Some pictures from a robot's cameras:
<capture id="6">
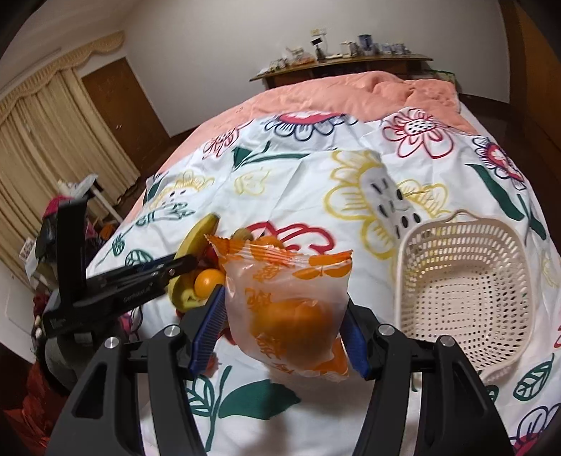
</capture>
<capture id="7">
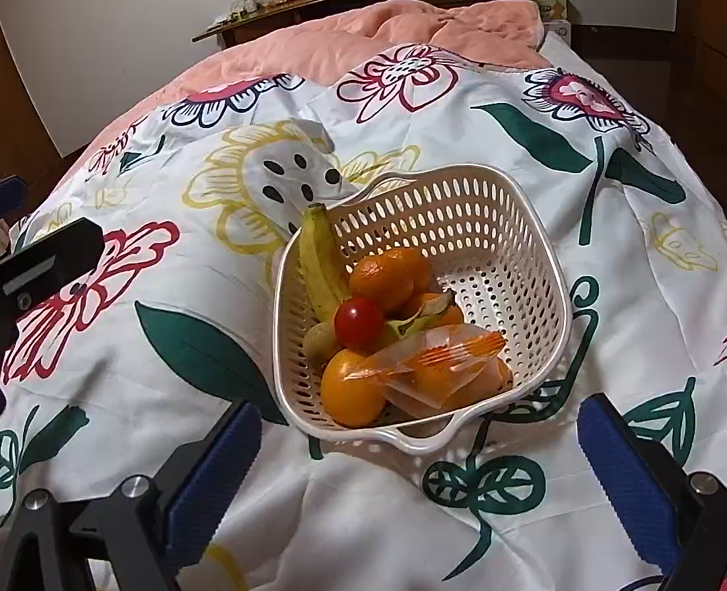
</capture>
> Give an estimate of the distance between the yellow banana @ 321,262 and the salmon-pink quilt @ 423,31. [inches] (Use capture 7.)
roughly 33.5 inches
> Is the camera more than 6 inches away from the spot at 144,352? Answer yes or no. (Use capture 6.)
no
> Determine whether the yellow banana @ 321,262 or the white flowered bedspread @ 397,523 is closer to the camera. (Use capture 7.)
the white flowered bedspread
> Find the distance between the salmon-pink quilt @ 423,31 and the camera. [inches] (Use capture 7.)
roughly 32.6 inches
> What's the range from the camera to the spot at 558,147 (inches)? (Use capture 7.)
roughly 13.6 inches
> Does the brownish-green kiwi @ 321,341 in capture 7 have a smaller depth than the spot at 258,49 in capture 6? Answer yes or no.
yes
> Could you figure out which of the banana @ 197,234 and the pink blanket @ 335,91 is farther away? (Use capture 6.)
the pink blanket
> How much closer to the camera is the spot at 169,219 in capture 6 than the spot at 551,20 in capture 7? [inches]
67.7 inches
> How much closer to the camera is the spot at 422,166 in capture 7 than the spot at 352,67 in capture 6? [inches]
54.9 inches
